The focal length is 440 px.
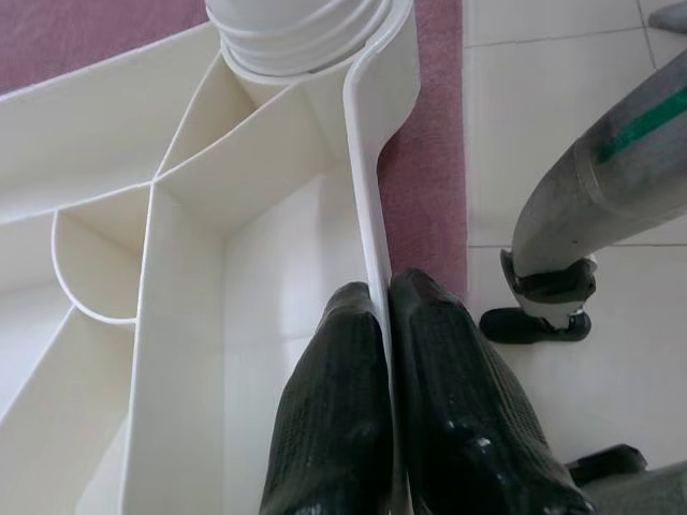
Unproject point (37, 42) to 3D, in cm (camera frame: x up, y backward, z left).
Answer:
(14.6, -29.8, 21.3)

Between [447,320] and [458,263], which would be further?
[458,263]

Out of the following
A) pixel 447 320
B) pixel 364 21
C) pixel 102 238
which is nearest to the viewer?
pixel 447 320

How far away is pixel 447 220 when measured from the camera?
0.493ft

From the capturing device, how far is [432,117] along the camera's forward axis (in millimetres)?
167

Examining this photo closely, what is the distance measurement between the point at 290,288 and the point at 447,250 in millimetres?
55

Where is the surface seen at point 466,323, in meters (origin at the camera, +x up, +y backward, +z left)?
(-0.011, -0.069, -0.019)

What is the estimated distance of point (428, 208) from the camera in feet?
0.503

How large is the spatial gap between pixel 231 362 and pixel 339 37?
4.16 inches

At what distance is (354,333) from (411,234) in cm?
8.8

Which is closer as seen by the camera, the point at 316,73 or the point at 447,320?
the point at 447,320

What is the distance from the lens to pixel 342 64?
12.1 cm

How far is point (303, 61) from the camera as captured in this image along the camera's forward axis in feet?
0.408

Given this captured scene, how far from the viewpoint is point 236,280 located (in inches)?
6.32

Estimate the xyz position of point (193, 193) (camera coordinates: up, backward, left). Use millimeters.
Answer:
(21, -150, 53)

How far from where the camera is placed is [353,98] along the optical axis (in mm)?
102

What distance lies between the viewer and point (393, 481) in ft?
0.207

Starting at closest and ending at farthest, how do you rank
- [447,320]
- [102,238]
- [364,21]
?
[447,320] → [364,21] → [102,238]

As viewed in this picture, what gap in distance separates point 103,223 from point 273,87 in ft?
0.268

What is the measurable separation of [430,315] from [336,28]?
3.31 inches

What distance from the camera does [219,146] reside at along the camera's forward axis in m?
0.140

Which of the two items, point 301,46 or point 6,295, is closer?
point 301,46
